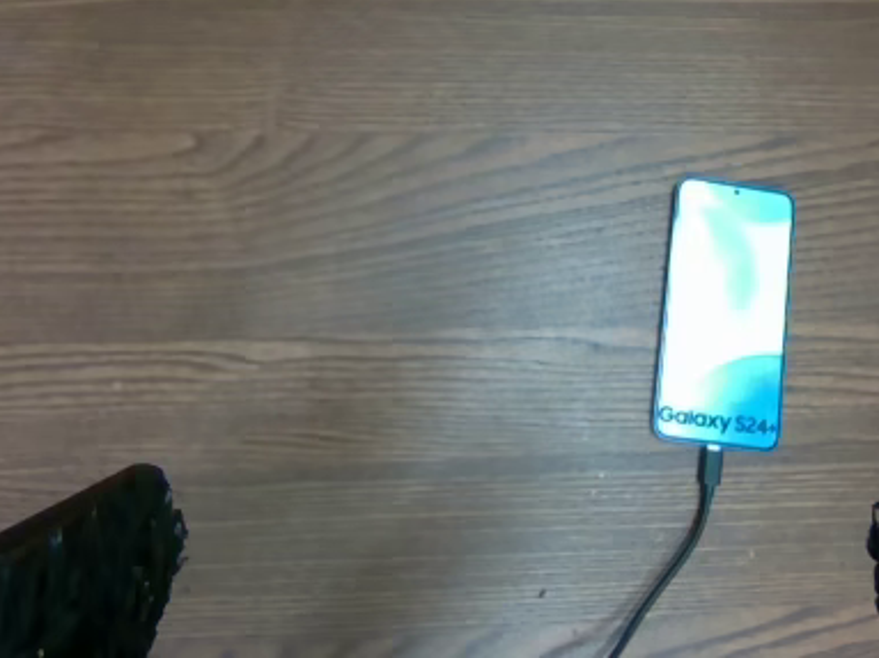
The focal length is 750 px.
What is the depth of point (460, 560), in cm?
41.1
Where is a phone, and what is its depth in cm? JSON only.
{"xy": [726, 306], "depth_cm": 44.7}
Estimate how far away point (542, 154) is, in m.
0.46
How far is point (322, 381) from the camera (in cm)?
42.1
